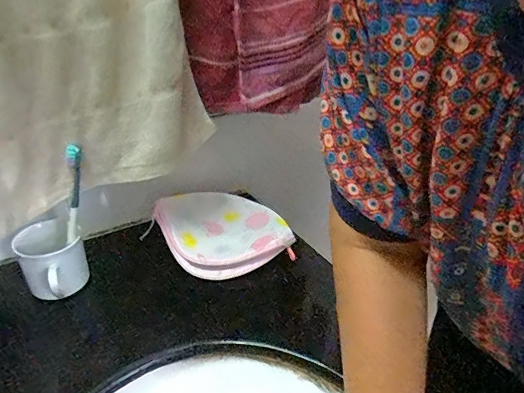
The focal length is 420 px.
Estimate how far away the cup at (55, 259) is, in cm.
52.1
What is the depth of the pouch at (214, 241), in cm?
60.7
